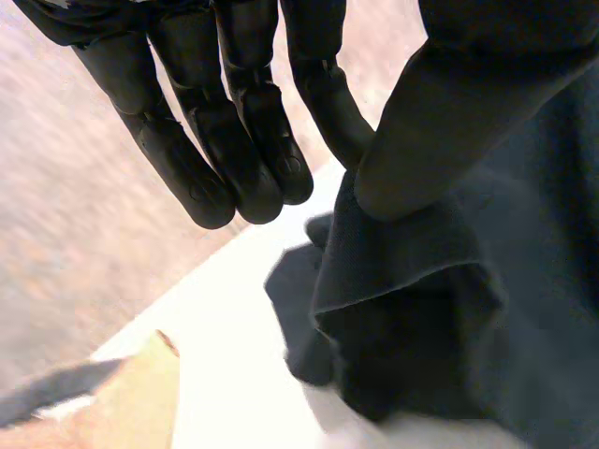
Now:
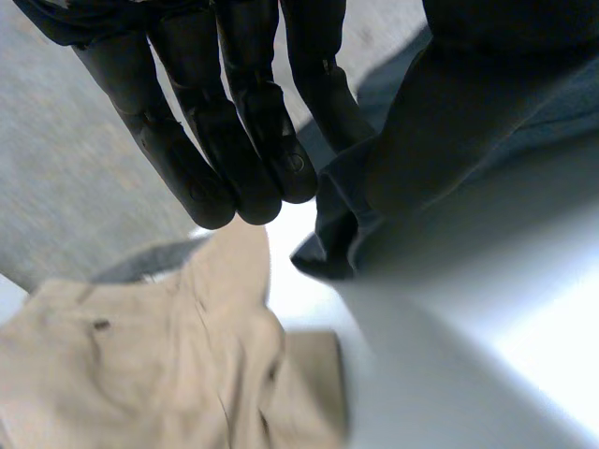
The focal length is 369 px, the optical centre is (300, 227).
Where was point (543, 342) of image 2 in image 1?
out of view
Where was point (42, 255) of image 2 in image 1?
out of view
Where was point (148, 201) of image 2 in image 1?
[60, 310]
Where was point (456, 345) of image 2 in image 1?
out of view
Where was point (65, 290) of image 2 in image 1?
out of view
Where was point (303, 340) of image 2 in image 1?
out of view
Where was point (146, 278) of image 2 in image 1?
[42, 412]
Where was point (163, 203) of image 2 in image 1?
[78, 311]
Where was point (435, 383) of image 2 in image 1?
out of view
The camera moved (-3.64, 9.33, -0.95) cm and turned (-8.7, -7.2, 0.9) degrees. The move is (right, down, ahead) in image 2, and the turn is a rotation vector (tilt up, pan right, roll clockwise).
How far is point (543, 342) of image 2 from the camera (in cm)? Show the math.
Same point in image 1: out of view, so can't triangulate
Depth ≈ 18.2 cm
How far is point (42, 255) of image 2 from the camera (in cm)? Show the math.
Same point in image 1: out of view, so can't triangulate
Depth ≈ 61.5 cm
